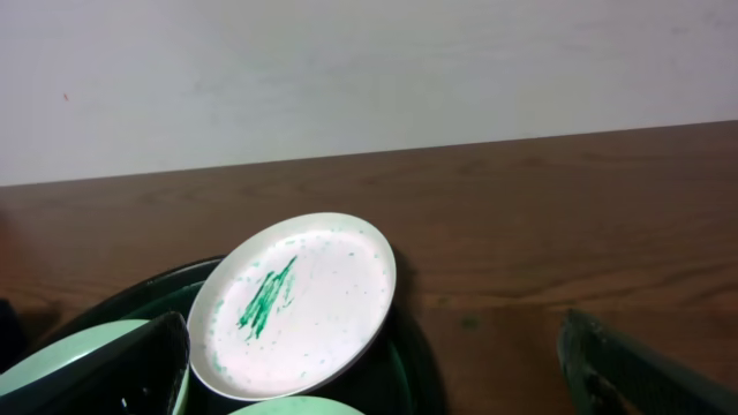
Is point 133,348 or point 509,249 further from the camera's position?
point 509,249

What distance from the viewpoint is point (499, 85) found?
52.5 cm

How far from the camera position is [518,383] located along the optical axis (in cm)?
24.9

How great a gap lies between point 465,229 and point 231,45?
1.439ft

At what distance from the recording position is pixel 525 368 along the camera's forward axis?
256 millimetres

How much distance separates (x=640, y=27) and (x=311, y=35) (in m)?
0.427

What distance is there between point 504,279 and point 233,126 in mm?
501

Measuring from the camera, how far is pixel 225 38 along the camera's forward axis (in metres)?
0.557

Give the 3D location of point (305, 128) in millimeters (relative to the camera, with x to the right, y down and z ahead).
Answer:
(-99, -127, 611)

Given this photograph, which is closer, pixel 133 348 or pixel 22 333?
pixel 133 348

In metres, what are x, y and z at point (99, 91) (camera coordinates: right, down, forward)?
(-0.459, -0.198, 0.640)

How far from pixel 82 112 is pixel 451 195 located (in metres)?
0.670

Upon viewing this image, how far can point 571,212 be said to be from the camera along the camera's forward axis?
395mm

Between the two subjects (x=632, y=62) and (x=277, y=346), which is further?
(x=632, y=62)

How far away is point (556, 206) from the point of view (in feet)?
1.342

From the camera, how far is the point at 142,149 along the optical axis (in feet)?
2.264

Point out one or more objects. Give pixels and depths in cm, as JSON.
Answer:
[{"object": "back plate", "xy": [294, 302], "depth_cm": 32.1}]

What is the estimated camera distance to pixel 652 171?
43.6 cm
